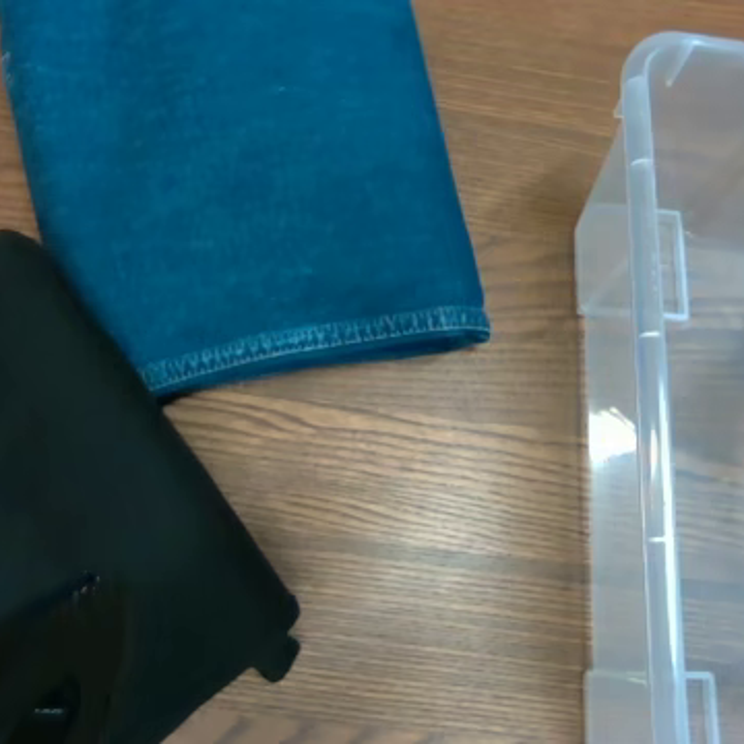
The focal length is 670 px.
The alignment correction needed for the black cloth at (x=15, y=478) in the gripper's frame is 7.6 inches left and 3.9 inches down.
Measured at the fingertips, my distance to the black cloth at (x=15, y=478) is 11.0 inches.
